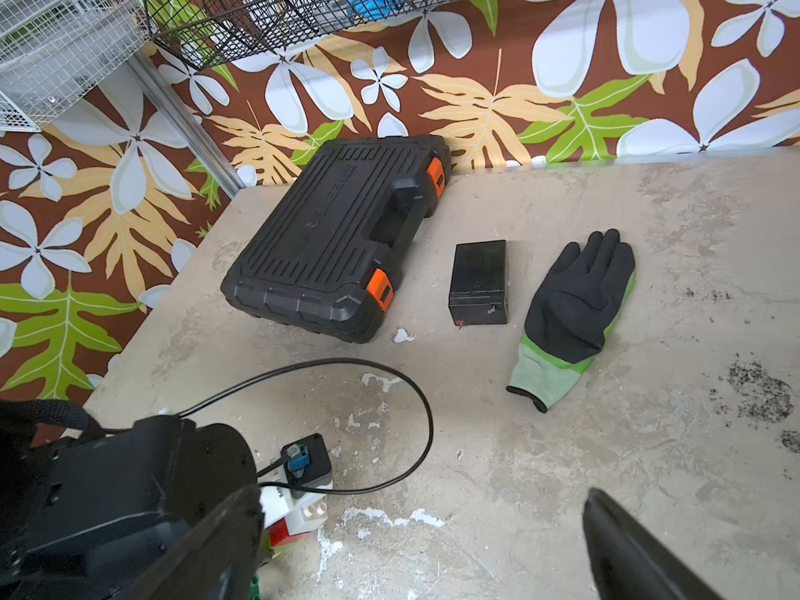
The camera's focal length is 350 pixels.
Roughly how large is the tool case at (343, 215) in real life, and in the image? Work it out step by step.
Real size ~ 35.3 cm
Endpoints: (290, 324), (382, 138)
Size in the image = sqrt((382 - 290)**2 + (324 - 138)**2) = 208 px
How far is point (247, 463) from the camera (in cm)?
19.9
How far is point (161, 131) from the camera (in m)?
0.749
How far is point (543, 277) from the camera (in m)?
0.476
